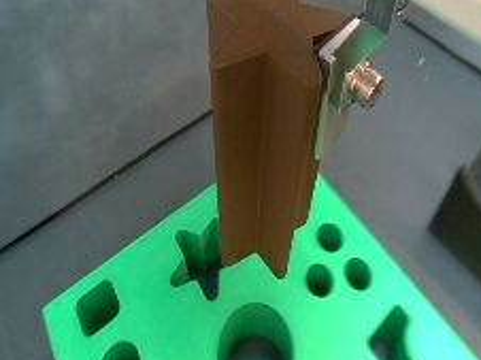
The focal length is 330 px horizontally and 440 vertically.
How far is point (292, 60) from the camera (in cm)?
11.2
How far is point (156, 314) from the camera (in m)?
0.241
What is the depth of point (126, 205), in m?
0.348
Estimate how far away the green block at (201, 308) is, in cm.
24.3
